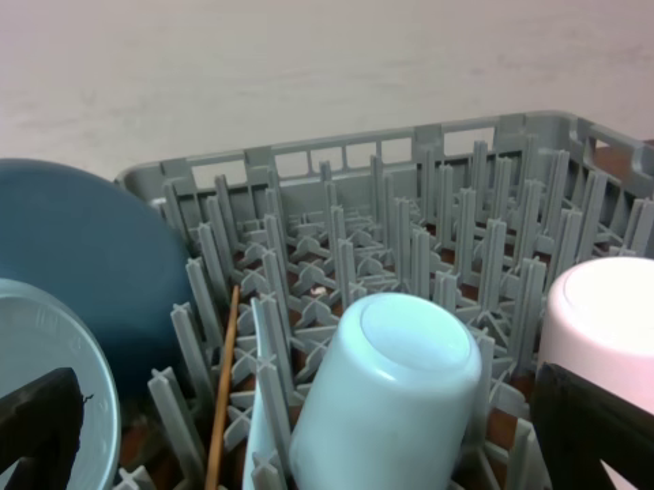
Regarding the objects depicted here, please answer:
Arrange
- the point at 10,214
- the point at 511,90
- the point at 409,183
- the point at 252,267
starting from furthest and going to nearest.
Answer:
the point at 511,90
the point at 409,183
the point at 252,267
the point at 10,214

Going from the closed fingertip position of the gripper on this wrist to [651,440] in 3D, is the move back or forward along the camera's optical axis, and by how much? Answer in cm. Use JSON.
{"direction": "back", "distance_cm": 3.0}

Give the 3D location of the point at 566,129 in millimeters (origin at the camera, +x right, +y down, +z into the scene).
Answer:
(250, -121, 472)

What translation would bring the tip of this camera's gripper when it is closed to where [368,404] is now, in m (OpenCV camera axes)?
(0.020, 0.024, 0.069)

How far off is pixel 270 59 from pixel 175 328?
37.3cm

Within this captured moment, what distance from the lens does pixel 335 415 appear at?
0.176 metres

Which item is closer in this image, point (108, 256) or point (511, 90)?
point (108, 256)

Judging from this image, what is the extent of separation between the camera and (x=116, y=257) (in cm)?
28.0

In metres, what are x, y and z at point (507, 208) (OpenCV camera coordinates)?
(0.193, -0.039, 0.482)

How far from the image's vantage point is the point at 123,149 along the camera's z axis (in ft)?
1.832

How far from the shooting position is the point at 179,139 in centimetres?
56.1

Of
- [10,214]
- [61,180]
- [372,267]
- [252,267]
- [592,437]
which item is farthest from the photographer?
[252,267]

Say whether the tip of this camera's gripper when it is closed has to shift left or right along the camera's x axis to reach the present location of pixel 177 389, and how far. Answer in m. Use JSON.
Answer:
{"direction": "left", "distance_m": 0.071}

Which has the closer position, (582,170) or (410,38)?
(582,170)

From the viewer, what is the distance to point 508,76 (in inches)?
22.67

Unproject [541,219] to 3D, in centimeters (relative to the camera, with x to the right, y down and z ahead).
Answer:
(21.1, -2.5, 44.4)

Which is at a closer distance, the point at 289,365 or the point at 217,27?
the point at 289,365

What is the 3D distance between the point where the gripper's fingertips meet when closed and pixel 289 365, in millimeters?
214

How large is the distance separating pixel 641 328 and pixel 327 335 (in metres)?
0.218

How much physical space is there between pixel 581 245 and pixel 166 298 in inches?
13.52

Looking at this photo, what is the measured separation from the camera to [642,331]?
168mm

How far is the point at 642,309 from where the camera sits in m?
0.176

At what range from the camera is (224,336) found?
0.344m

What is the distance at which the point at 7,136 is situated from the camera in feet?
1.749

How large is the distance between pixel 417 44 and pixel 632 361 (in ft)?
1.554

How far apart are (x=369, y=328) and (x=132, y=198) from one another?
0.799ft

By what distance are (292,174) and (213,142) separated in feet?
0.450
